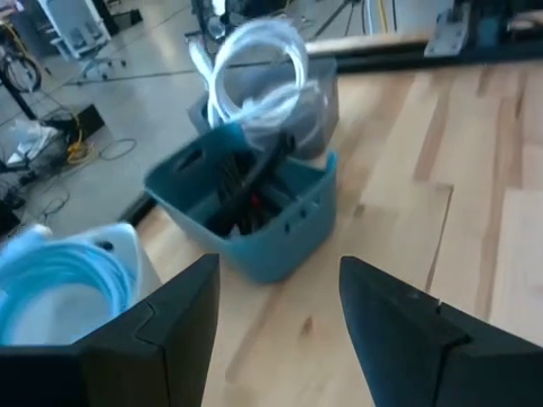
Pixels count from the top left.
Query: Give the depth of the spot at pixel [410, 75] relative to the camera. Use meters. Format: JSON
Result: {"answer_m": 0.608}
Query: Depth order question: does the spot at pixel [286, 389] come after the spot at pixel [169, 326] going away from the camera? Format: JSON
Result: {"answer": true}
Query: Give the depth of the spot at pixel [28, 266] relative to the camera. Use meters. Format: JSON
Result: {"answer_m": 0.306}
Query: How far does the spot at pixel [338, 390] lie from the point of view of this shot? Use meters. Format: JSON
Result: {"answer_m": 0.271}
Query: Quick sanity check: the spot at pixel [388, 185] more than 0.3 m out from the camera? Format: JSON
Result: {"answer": true}
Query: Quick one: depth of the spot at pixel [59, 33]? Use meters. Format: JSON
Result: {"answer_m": 3.885}
